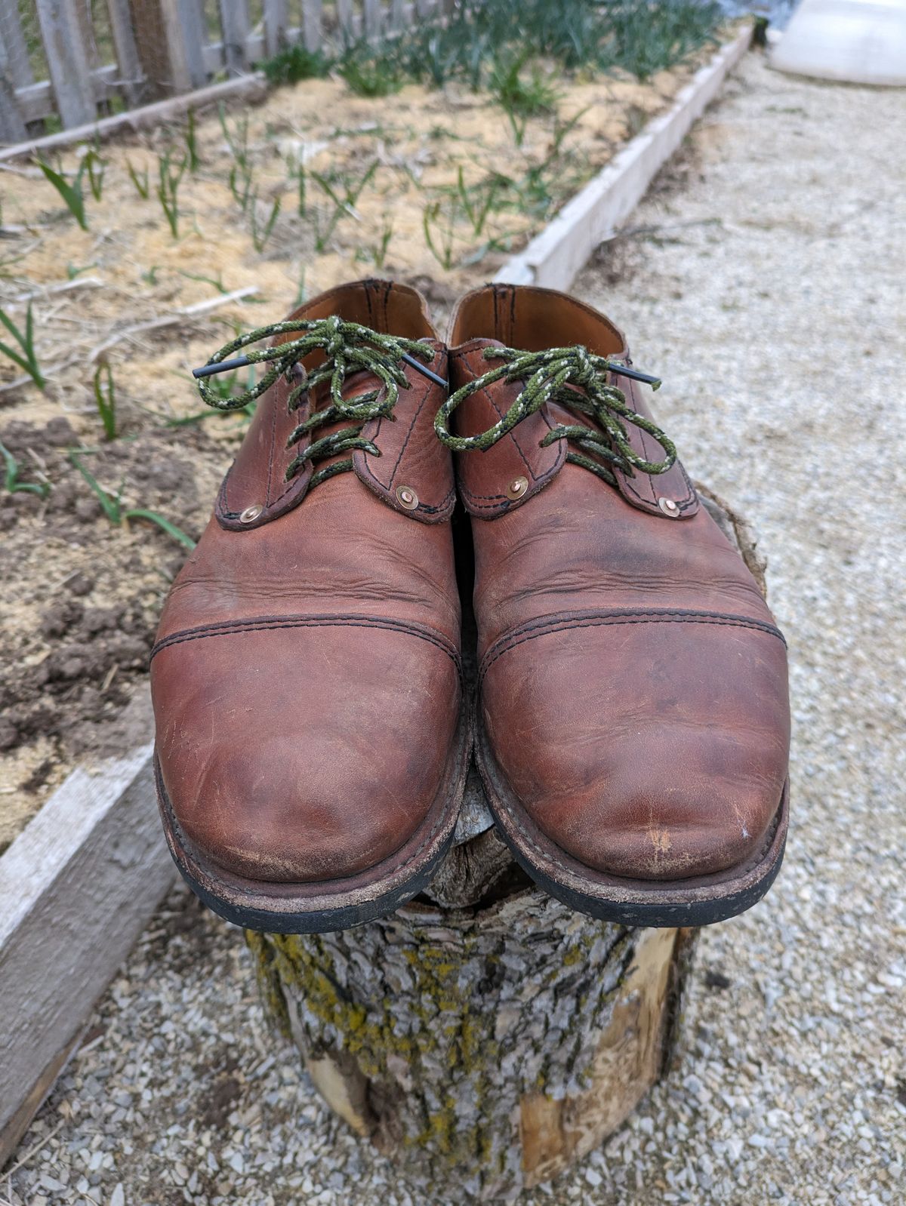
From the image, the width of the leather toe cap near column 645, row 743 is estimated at 104 millimeters.
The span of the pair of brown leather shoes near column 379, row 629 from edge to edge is 229 millimeters.
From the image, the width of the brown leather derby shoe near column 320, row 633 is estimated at 104 millimeters.
